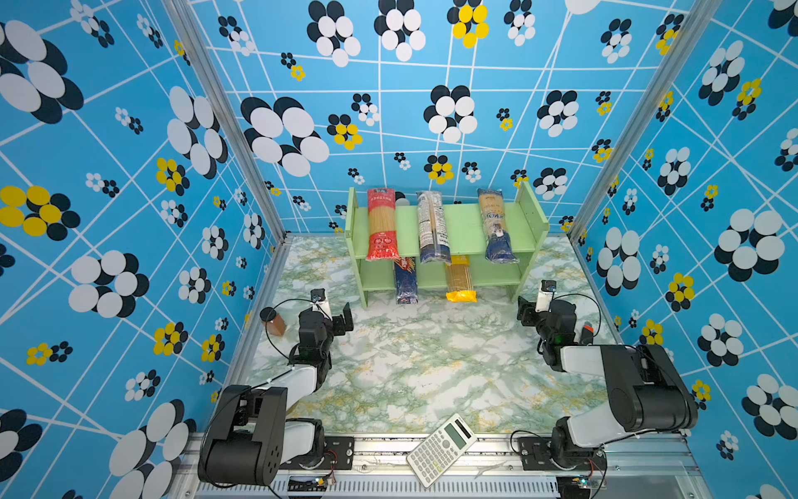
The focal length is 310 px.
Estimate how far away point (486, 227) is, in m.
0.836
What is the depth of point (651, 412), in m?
0.442
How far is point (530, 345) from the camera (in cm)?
93.9
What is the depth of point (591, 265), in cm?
116.2
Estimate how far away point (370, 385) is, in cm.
86.5
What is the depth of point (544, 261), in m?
1.138
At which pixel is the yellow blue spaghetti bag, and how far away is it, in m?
(499, 248), 0.762 m
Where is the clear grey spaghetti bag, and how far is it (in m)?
(434, 242), 0.786 m
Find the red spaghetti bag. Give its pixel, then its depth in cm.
(382, 240), 77.9 cm
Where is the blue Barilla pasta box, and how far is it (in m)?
(406, 281), 0.875 m
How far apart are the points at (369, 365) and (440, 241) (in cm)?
41.9
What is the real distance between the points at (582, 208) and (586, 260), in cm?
20.4
